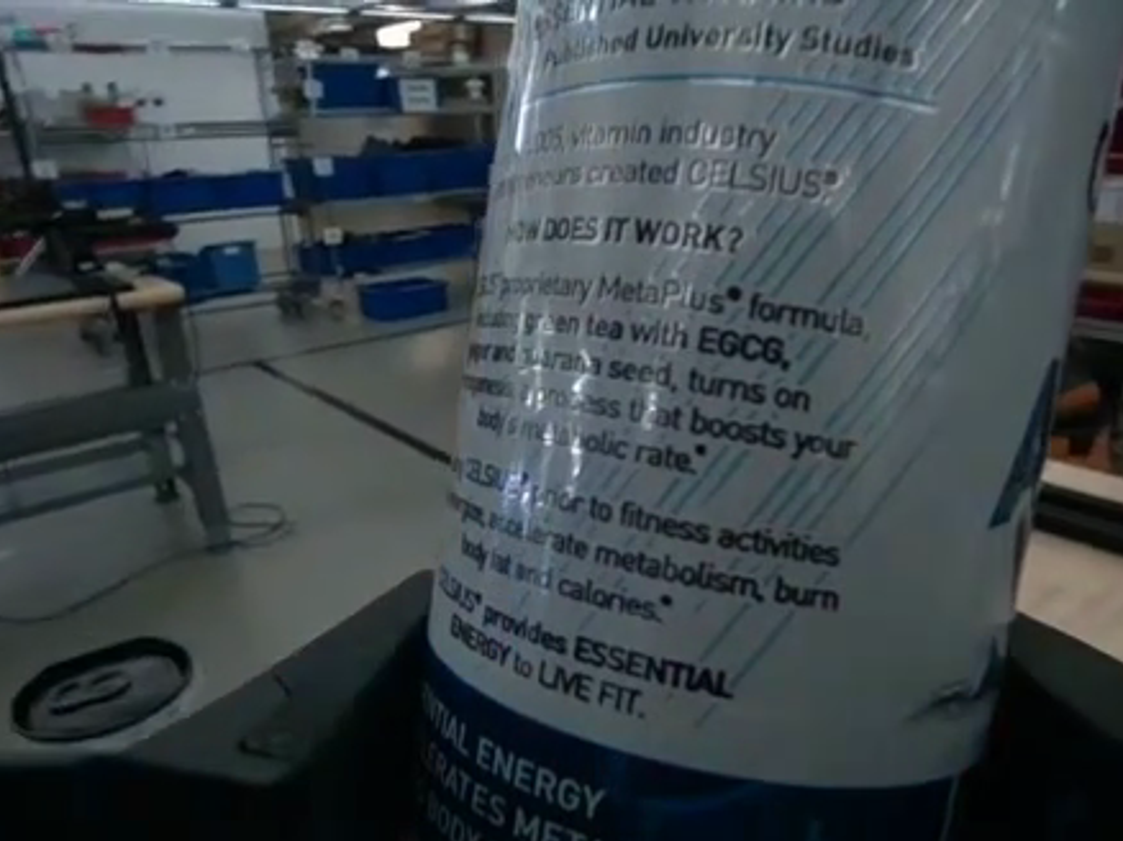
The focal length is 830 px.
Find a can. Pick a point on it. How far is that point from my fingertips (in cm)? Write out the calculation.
Where the fingertips would meet: at (682, 614), depth ≈ 11.0 cm
Can: at (796, 167), depth ≈ 6.1 cm
Ahead = object depth - fingertip depth = 6.1 - 11.0 = -4.9 cm
Right of the fingertips ≈ 0.4 cm
Down from the fingertips ≈ -4.1 cm
Total distance = sqrt(ahead^2 + right^2 + down^2) = sqrt((-4.9)^2 + 0.4^2 + (-4.1)^2) = 6.4 cm
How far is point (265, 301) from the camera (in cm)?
518.1
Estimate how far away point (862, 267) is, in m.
0.061
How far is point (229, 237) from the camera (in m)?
4.809
